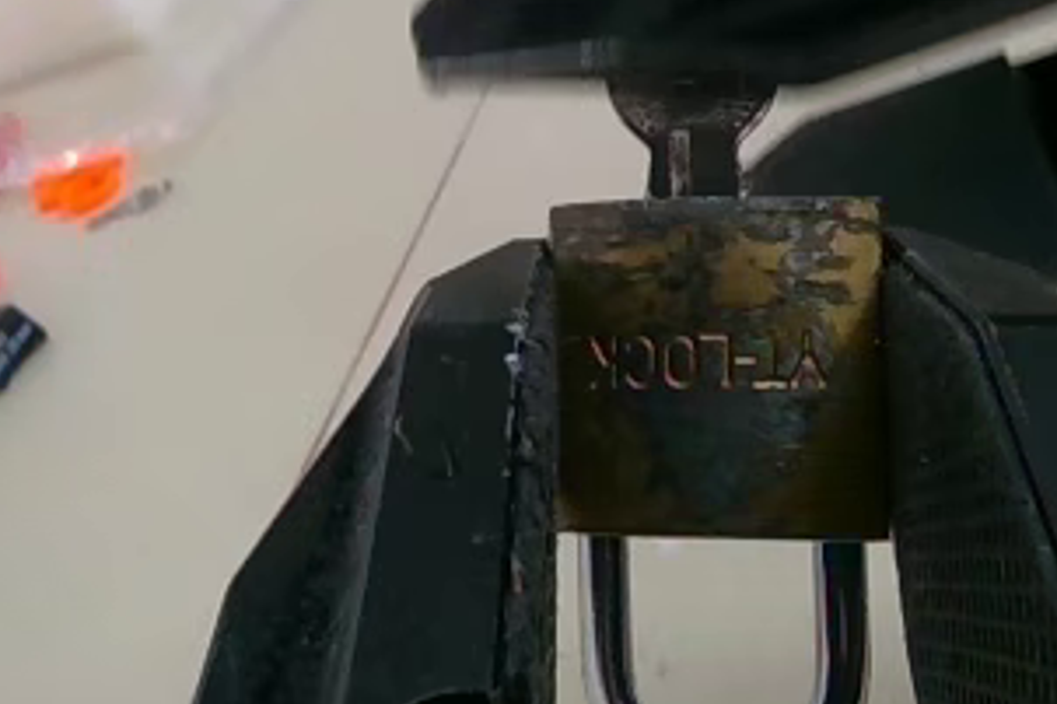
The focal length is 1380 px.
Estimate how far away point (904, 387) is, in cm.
8.7
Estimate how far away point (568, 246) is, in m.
0.09
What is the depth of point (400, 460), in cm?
6.9
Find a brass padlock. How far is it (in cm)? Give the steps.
Position in the image: (715, 316)
Edges: (714, 199), (724, 535)
Apparent size = √((724 - 714)² + (535 - 199)²) = 336 px
True size ≈ 2.3 cm
Distance = focal length × true size / apparent size = 1380 × 2.3 / 336 = 9.4 cm
